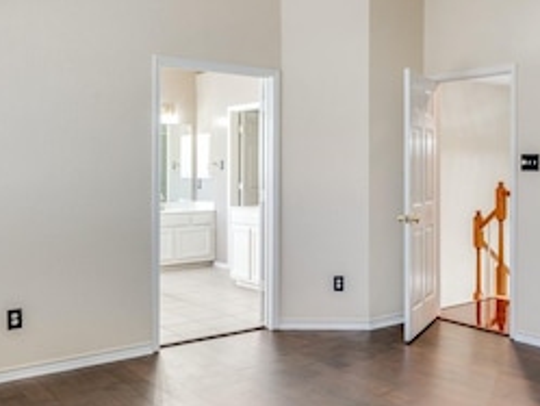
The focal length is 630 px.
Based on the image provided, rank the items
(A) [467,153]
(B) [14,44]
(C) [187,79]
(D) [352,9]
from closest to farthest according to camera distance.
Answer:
(B) [14,44] < (D) [352,9] < (A) [467,153] < (C) [187,79]

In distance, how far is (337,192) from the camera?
516cm

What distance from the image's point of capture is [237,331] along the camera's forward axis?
5271 millimetres

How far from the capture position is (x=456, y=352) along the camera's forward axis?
451cm

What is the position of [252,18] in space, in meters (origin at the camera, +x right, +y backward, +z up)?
(-0.11, -5.06, 1.48)

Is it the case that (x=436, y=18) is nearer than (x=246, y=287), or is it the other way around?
(x=436, y=18)

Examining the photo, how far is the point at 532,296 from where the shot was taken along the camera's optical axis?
4560 mm

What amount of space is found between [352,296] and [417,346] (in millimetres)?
728

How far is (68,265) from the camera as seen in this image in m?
4.40

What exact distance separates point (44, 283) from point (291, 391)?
1.76 metres

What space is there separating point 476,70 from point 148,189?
2733 mm

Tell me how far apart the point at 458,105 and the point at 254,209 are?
98.2 inches

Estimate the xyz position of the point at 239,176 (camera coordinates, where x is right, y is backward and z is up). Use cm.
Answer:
(-33, -802, 34)

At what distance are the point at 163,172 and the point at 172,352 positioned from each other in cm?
493

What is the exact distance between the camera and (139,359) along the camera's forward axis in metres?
4.62

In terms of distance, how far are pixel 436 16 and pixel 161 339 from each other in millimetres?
3520

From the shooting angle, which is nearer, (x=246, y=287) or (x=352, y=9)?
(x=352, y=9)

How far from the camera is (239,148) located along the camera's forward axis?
26.3 ft

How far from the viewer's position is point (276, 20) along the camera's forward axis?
17.0ft

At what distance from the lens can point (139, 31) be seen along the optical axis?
4.59 m

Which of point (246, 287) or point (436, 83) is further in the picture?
point (246, 287)

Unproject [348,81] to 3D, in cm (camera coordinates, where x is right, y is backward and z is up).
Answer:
(67, -511, 101)

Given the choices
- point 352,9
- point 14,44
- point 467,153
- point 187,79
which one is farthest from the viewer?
point 187,79
